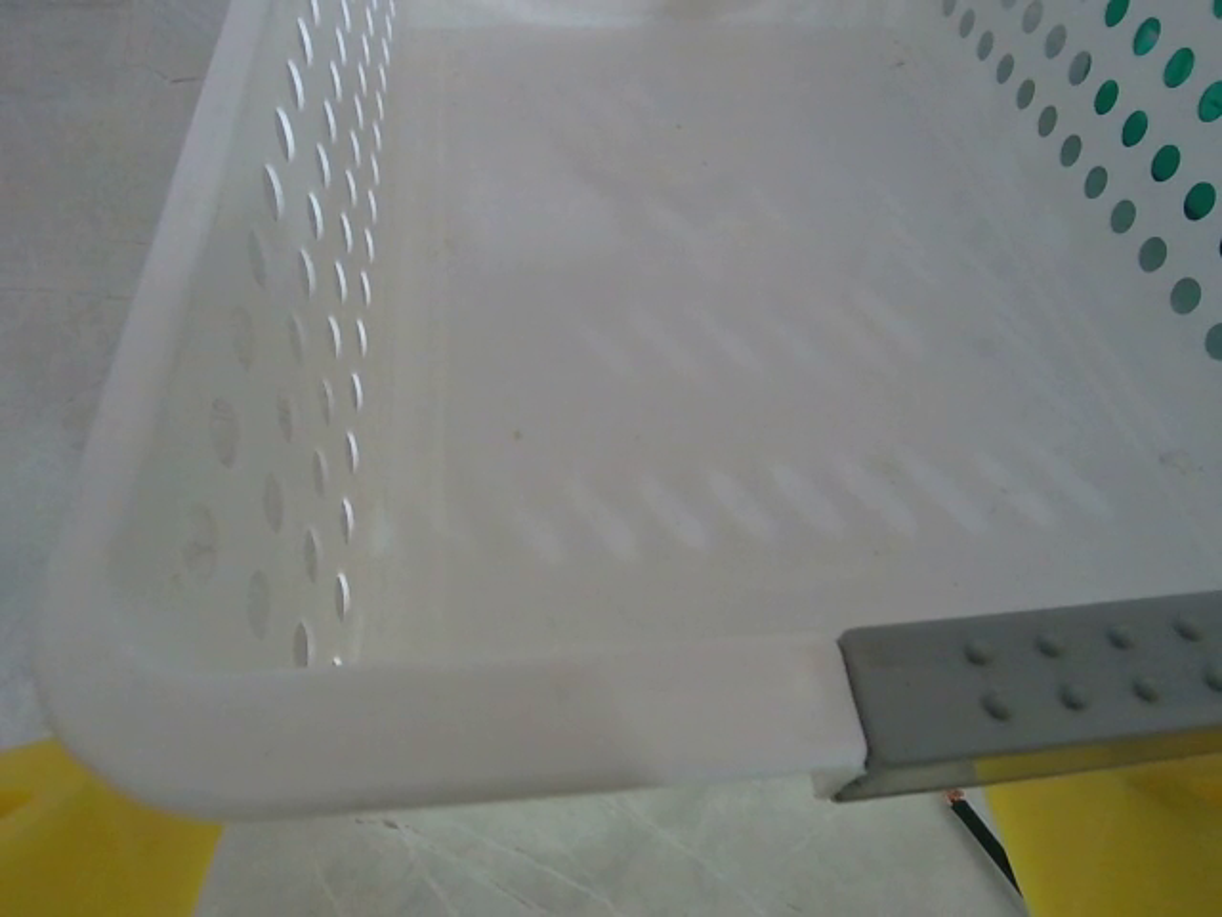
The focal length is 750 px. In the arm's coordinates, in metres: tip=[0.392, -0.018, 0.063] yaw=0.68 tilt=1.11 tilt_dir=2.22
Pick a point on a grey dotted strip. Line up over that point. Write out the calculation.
Grey dotted strip: pixel (1041, 698)
Where the gripper would land: (606, 744)
Gap right in the image ≈ 0.033 m
Gap up in the image ≈ -0.006 m, after correcting for the viewing angle (in raw pixels, the point is above the landing spot)
Image right, in the arm's axes = (cos(yaw), sin(yaw)) = (cos(0.68), sin(0.68)) = (0.778, 0.629)
Image up, in the arm's axes = (-sin(yaw), cos(yaw)) = (-0.629, 0.778)
Move = gap right · image right + gap up · image up = 0.033 · (0.778, 0.629) + (-0.006) · (-0.629, 0.778) = (0.029, 0.016) m
Goal = tip + move = (0.392, -0.018) + (0.029, 0.016) = (0.421, -0.002) m
Length of the move = √(0.029² + 0.016²) = 0.033 m
Already lined up (within 0.02 m)? 0.033 ≥ 0.02, so no
